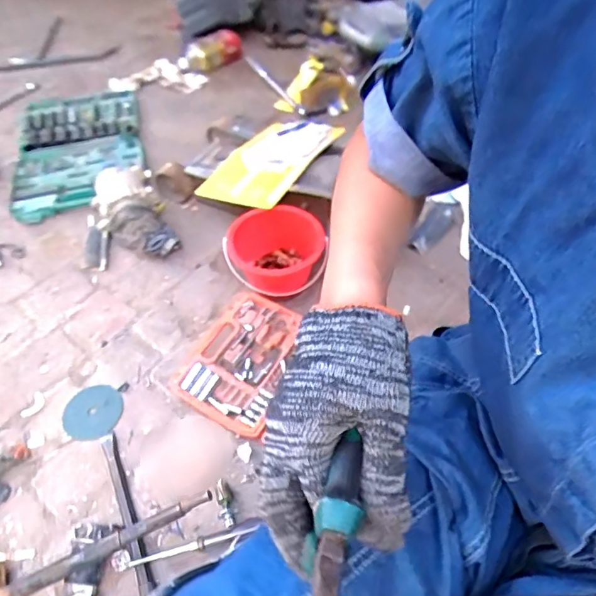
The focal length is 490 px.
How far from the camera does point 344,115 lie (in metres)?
1.39

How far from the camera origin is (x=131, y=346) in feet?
2.98

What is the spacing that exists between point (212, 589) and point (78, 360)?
2.260 feet

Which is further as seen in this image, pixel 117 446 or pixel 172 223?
pixel 172 223

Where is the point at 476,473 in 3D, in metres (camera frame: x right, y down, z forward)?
(0.137, 0.135, 0.373)

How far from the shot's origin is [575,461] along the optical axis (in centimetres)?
25.4

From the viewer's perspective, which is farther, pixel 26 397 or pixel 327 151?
pixel 327 151

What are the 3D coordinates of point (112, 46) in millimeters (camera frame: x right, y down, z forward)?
(-581, -788, 1518)

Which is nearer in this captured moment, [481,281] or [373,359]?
[373,359]

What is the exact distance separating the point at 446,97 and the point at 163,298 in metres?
0.80

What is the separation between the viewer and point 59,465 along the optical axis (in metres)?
0.79

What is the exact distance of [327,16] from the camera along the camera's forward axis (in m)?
1.65

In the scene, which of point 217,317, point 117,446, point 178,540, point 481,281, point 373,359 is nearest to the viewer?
point 373,359

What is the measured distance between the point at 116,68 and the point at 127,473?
1.28m

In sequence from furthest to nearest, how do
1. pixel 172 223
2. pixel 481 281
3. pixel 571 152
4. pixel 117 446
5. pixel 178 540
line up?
pixel 172 223 > pixel 117 446 > pixel 178 540 > pixel 481 281 > pixel 571 152

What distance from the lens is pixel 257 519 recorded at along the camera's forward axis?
28.75 inches

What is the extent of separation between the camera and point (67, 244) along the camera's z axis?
1.08 metres

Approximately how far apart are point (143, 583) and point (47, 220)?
2.594ft

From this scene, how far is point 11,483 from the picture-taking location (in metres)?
0.76

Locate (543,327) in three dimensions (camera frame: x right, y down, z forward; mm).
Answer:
(132, 16, 261)

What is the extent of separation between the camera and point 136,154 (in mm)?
1255

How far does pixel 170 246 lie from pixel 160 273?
0.06 m

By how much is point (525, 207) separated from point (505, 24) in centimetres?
9.3
